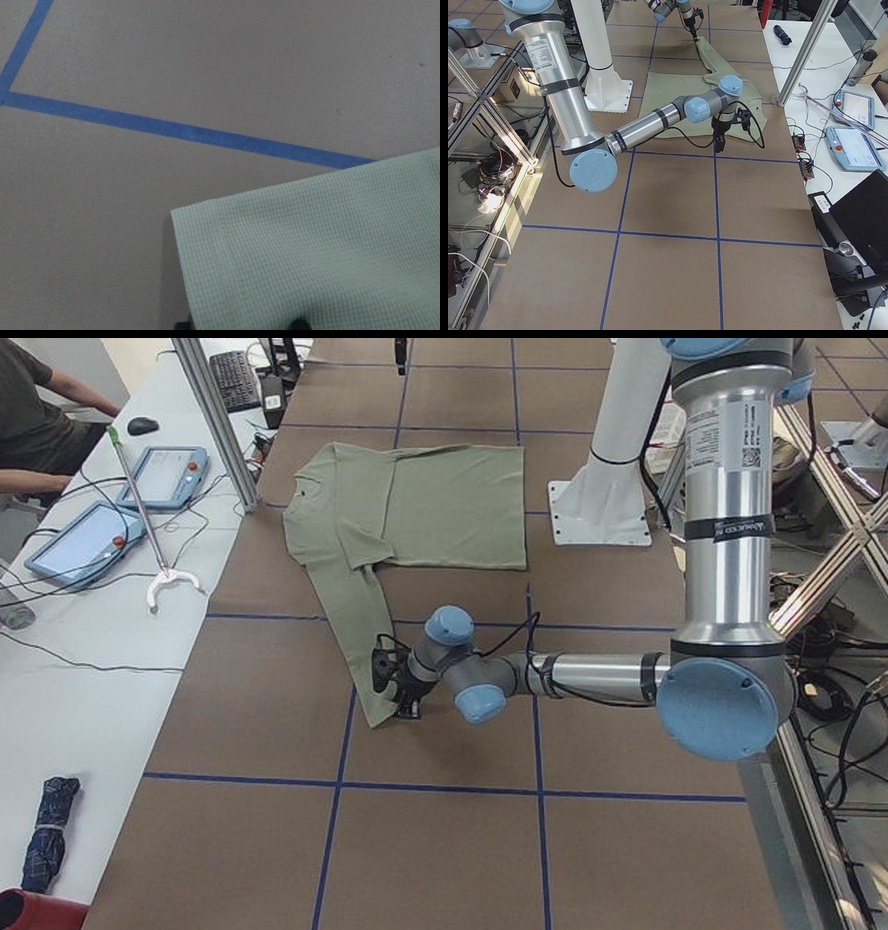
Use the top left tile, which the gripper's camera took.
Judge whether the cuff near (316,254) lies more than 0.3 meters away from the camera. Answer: no
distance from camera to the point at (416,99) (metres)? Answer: 0.200
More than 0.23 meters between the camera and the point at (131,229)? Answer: no
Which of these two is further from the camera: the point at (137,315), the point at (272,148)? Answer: point at (272,148)
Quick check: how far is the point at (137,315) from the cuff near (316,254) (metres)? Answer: 0.092
